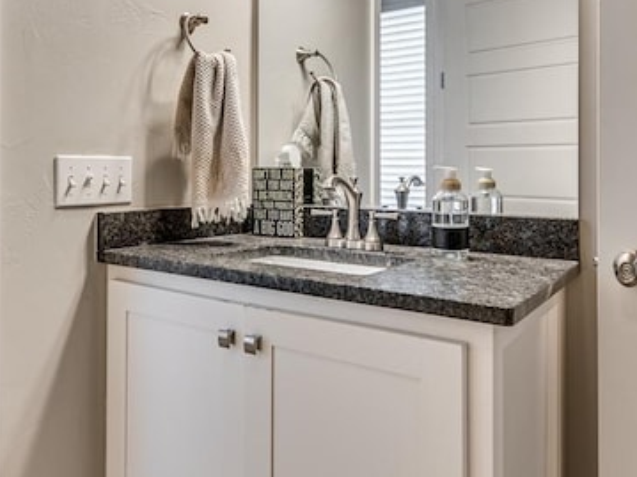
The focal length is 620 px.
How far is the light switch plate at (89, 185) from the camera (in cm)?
142.2
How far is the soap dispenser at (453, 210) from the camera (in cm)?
142.4
